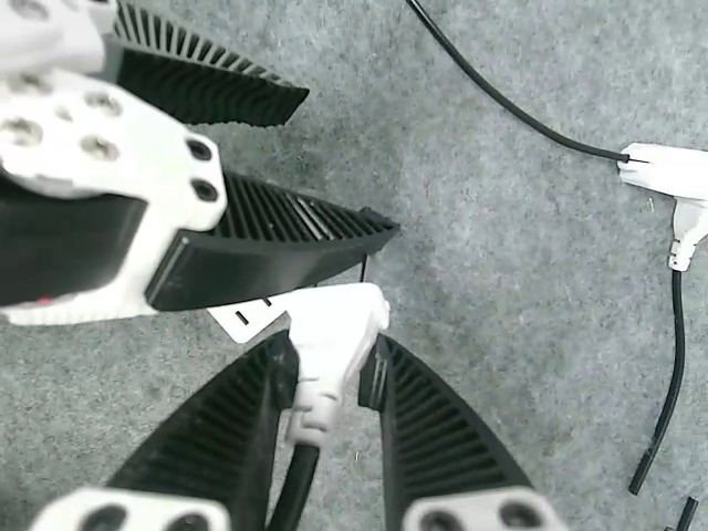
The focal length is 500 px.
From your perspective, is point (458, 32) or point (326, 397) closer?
point (326, 397)

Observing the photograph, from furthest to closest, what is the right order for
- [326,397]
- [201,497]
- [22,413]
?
[22,413], [326,397], [201,497]

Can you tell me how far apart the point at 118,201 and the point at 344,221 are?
5.7cm

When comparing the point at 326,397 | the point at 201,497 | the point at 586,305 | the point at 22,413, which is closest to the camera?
the point at 201,497

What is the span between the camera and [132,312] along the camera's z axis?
0.10 meters

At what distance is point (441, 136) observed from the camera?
0.753 feet

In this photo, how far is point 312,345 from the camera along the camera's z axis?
0.12 metres

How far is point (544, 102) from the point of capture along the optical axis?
0.778 ft

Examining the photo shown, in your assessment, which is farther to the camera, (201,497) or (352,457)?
(352,457)

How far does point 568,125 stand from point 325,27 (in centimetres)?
12.3

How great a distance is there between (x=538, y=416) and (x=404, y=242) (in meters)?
0.12

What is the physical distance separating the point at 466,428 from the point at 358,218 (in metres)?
0.06

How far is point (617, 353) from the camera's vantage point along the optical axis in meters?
0.26

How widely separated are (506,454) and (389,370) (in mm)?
34

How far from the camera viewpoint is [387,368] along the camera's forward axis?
0.12 meters

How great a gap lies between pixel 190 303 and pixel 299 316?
2.7 centimetres

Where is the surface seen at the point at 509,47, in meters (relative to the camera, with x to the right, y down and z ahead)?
(0.067, -0.101, 0.231)

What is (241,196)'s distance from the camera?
10.7 centimetres

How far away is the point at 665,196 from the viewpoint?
0.838ft

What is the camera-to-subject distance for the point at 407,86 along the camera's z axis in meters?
0.22

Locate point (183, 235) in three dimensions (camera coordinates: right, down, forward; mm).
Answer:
(-33, -6, 90)

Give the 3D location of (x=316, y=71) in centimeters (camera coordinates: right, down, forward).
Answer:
(-2.0, -8.4, 21.6)

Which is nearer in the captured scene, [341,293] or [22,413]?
[341,293]
